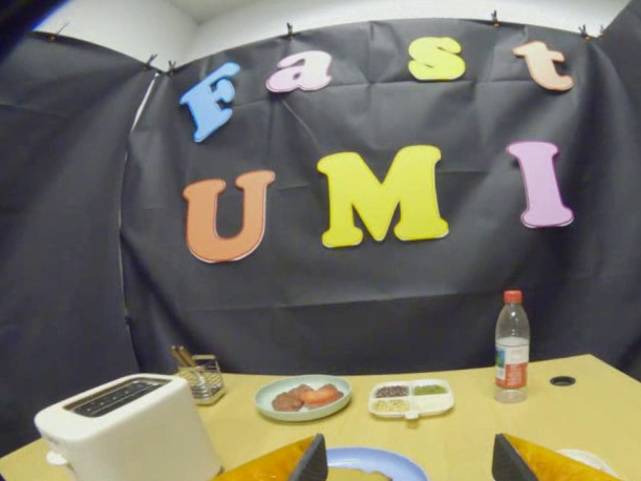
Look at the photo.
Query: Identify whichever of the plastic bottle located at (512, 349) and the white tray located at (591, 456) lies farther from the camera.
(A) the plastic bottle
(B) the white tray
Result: (A)
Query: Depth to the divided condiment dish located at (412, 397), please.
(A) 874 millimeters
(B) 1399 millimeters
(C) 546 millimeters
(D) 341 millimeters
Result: (C)
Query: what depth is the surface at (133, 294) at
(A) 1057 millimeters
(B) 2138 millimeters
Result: (A)
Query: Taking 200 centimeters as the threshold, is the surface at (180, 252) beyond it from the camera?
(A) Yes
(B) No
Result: (B)
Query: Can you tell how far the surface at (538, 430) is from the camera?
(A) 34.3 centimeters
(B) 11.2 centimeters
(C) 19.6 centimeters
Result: (A)
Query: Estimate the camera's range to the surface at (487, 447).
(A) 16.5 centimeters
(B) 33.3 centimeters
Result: (B)
